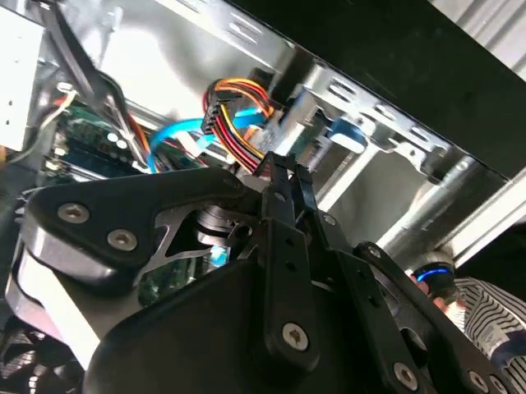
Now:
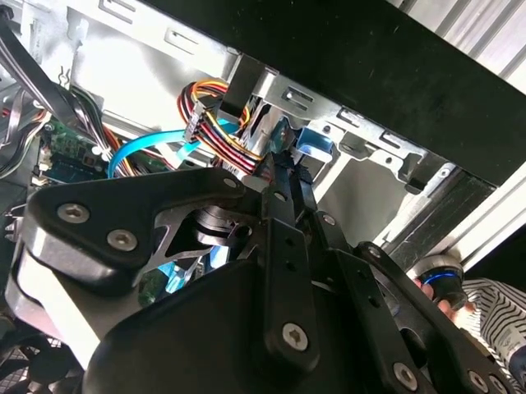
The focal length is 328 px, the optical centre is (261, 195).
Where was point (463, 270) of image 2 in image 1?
[455, 266]
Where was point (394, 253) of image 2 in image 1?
[411, 239]
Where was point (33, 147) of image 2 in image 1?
[47, 132]
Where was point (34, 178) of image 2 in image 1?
[48, 162]
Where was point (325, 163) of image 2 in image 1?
[353, 154]
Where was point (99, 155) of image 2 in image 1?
[115, 142]
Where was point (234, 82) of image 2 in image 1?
[284, 72]
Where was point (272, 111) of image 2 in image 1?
[305, 102]
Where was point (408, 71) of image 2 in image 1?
[444, 69]
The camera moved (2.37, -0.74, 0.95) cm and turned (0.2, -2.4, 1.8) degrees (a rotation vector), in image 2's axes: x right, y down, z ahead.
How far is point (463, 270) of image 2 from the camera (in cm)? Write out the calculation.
Same point in image 1: (455, 266)
Lens distortion: small
With the camera's turn undone = (455, 266) rotated by (-0.2, 2.4, -1.8) degrees = (476, 263)
Shift in x = 476 - 463 = 13 px
Pixels from centre = 476 - 261 = 215 px
Depth = (focal length * move right - pixels from centre * move ahead) / shift = (328 * 2.37 - 215 * 0.95) / 13 = (777.36 - 204.25) / 13 = 573.11 / 13 = 44.1 cm
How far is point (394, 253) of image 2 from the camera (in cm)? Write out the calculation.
Same point in image 1: (411, 239)
Lens distortion: small
With the camera's turn undone = (411, 239) rotated by (-0.2, 2.4, -1.8) degrees = (429, 236)
Shift in x = 429 - 394 = 35 px
Pixels from centre = 429 - 261 = 168 px
Depth = (focal length * move right - pixels from centre * move ahead) / shift = (328 * 2.37 - 168 * 0.95) / 35 = (777.36 - 159.6) / 35 = 617.76 / 35 = 17.7 cm
